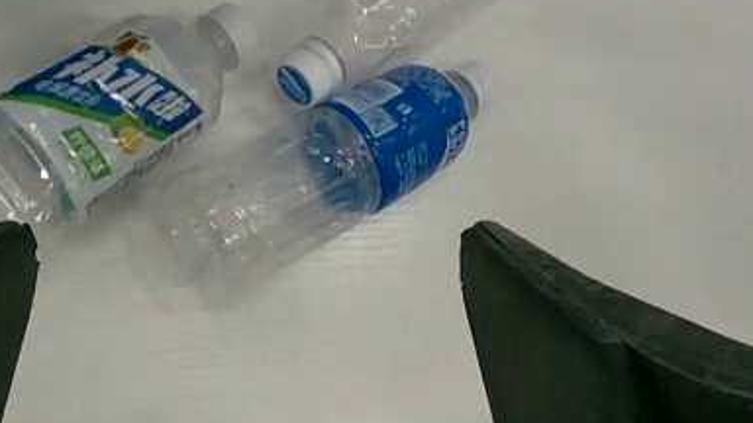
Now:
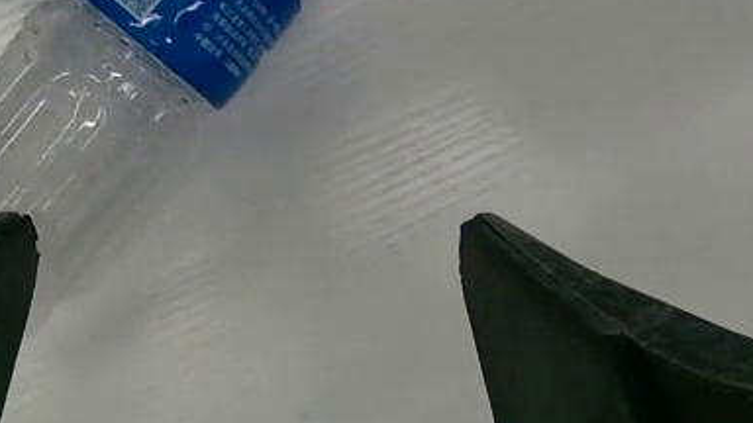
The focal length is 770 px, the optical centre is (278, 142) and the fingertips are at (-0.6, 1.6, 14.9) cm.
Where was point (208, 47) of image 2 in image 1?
[398, 168]
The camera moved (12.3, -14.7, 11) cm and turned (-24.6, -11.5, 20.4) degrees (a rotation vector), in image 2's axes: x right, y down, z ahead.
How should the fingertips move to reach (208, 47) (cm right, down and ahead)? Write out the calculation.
In image 1: (398, 168)
Lens distortion: small
Corrected for the turn = (398, 168) rotated by (24.6, 11.5, -20.4) degrees = (520, -266)
Disparity in y = -266 - 47 = -313 px
Pixels from centre = -266 - 142 = -408 px
Depth = (focal length * move down - pixels from centre * move ahead) / disparity = (770 * (-14.7) - (-408) * 11) / (-313) = (-11319 - (-4488)) / (-313) = -6831 / (-313) = 21.8 cm
Right of the camera = (x - centre x) * depth / focal length = (208 - 278) * 21.8 / 770 = -2.0 cm
Down from the camera = (y - centre y) * depth / focal length = (47 - 142) * 21.8 / 770 = -2.7 cm
From the fingertips = (right, down, depth) - fingertips = (-2.0, -2.7, 21.8) - (-0.6, 1.6, 14.9) = (-1.4, -4.3, 6.9) cm
Between the fingers? no
